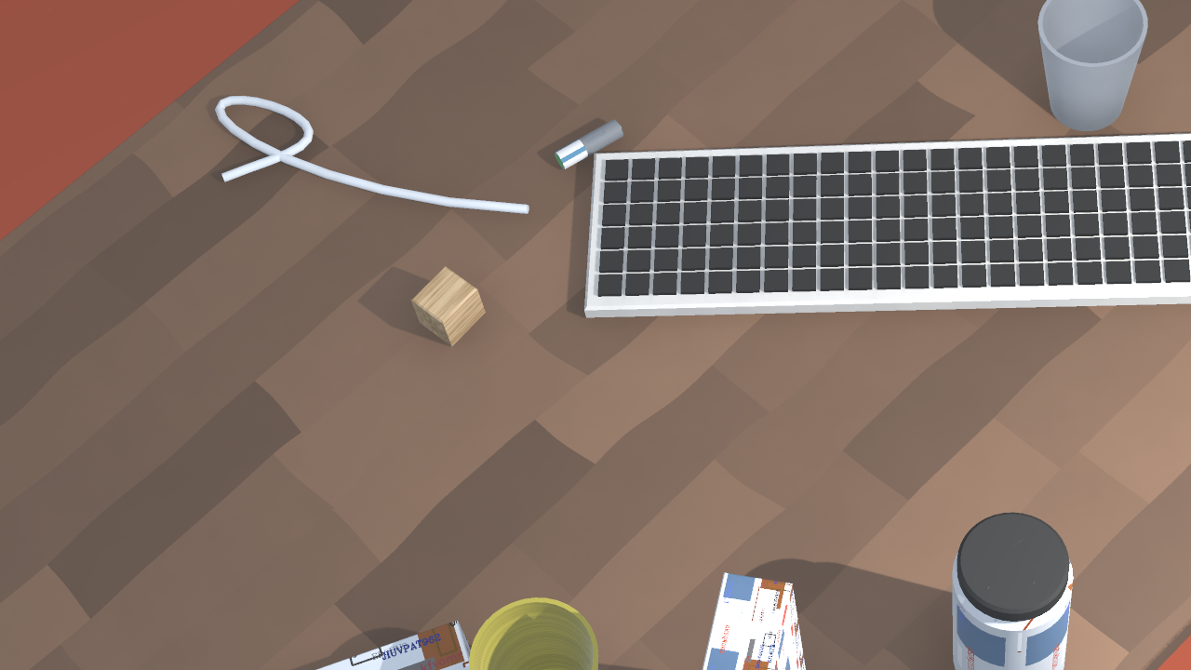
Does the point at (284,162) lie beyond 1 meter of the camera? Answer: yes
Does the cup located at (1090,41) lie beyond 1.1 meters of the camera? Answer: yes
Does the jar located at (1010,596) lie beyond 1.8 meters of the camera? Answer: no
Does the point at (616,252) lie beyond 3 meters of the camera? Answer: no
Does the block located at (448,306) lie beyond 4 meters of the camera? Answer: no
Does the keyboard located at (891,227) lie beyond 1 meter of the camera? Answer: yes
